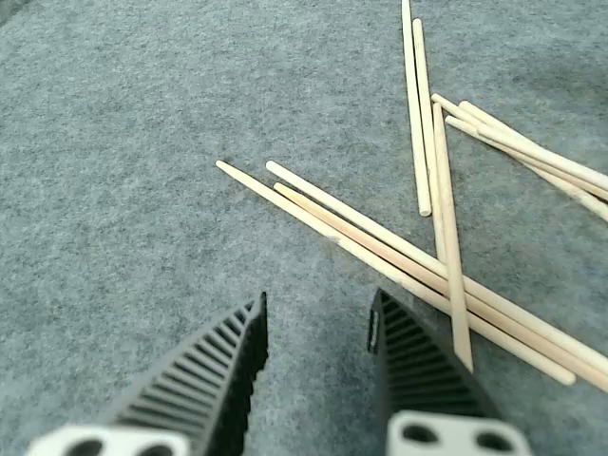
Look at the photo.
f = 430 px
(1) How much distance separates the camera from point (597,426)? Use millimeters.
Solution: 157 mm
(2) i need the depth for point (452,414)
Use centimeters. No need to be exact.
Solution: 8 cm
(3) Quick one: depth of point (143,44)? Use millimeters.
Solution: 313 mm
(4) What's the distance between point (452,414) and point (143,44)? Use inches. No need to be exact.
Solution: 13 in
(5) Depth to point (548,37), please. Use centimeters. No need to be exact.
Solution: 26 cm
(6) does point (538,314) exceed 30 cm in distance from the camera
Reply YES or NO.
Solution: NO
